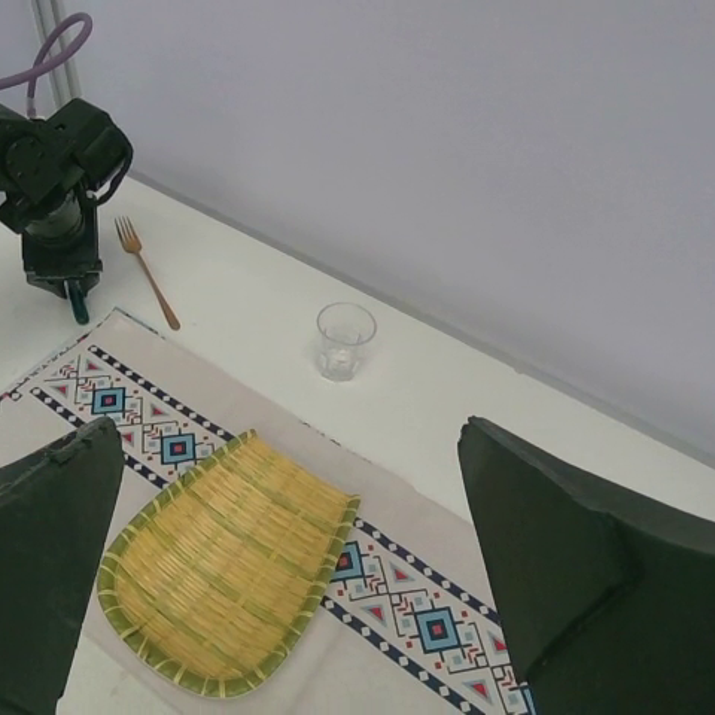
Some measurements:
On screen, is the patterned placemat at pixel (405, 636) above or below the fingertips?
below
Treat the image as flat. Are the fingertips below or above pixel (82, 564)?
above
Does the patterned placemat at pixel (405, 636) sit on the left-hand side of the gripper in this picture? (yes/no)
no
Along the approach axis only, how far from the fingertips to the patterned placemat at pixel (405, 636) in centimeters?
4.7 cm
